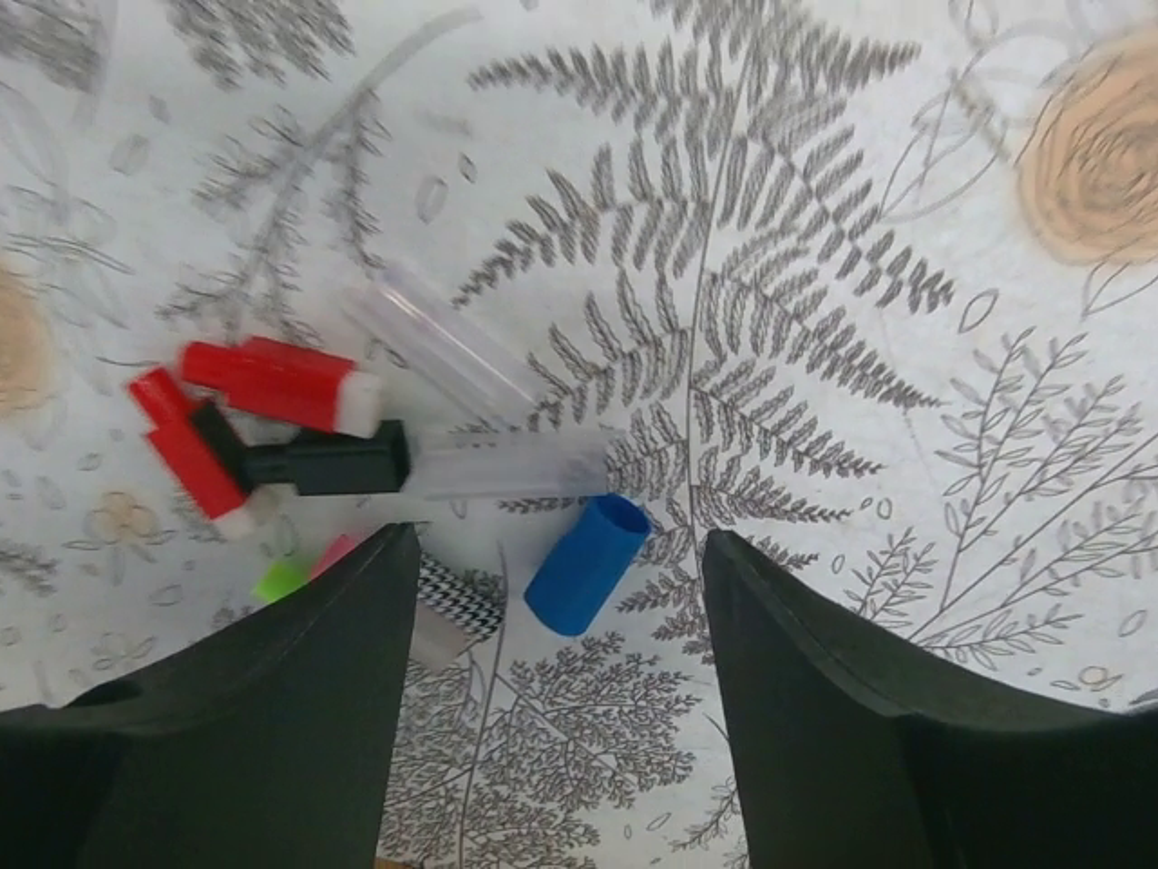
Question: How wide do my fingers need to spread to hold the blue cap in centimeters? Tell me briefly.
Answer: 1.6 centimetres wide.

Question: What length does the blue cap have in centimeters? Tell me briefly.
Answer: Looks like 3.3 centimetres.

Question: If I'm looking through this camera, how far away is the blue cap in centimeters? Answer in a sentence.
Answer: Its depth is about 16.6 centimetres.

